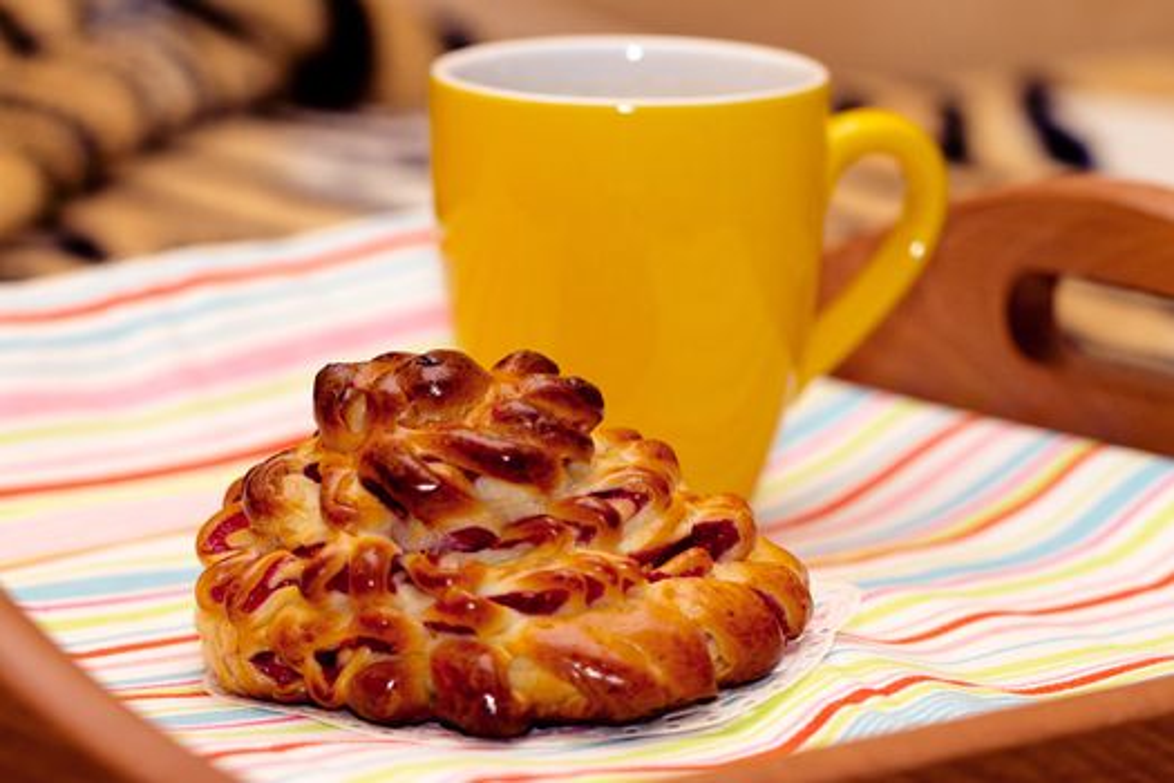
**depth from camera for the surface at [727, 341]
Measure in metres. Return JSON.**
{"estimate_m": 0.647}

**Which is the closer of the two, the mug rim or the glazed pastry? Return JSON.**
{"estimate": "glazed pastry"}

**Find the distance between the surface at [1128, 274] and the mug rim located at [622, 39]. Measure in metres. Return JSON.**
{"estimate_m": 0.133}

